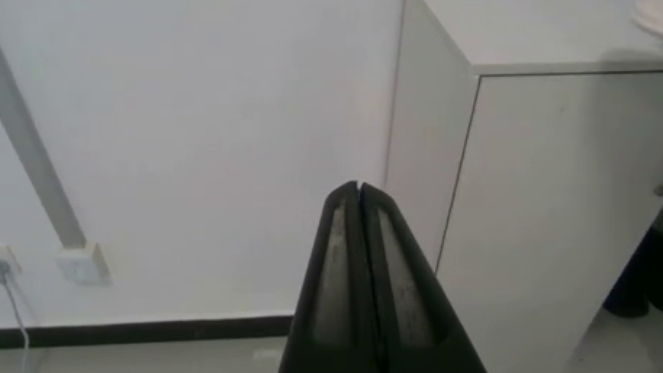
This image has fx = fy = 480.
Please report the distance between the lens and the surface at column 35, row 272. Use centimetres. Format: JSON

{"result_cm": 76.5}

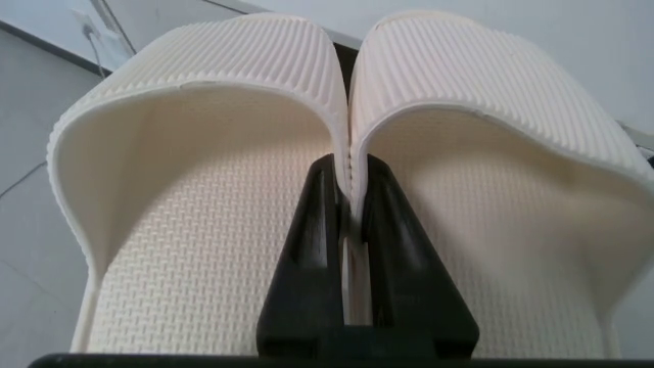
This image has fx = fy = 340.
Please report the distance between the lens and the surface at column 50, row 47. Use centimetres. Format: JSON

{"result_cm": 84.4}

